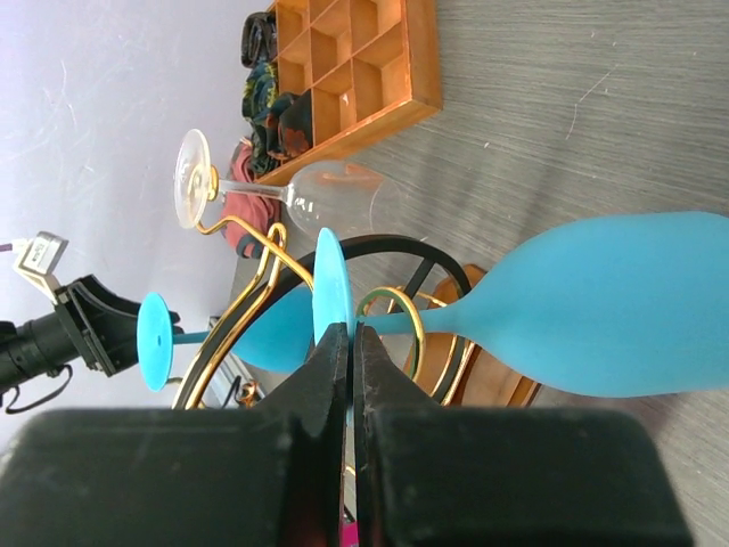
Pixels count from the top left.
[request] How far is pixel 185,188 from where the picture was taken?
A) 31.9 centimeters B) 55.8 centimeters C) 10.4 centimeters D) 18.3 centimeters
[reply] A
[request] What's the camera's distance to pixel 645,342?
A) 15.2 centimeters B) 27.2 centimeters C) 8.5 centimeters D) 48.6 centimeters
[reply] A
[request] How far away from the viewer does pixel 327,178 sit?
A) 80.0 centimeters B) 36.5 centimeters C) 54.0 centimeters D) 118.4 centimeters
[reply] B
